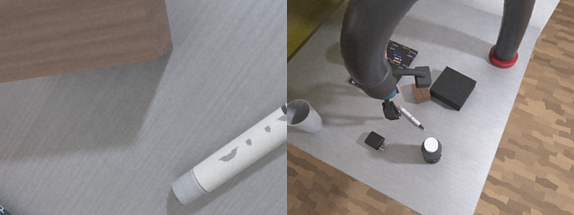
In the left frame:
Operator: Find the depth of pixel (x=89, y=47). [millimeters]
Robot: 162 millimeters
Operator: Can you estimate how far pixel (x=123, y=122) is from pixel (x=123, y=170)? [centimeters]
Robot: 1.8 centimeters
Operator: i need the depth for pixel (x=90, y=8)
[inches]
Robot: 6.3 inches
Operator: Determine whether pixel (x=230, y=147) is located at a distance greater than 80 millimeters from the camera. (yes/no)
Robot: yes
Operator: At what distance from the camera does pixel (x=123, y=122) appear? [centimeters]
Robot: 19.7 centimeters
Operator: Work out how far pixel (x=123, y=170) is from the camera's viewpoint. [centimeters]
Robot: 20.1 centimeters
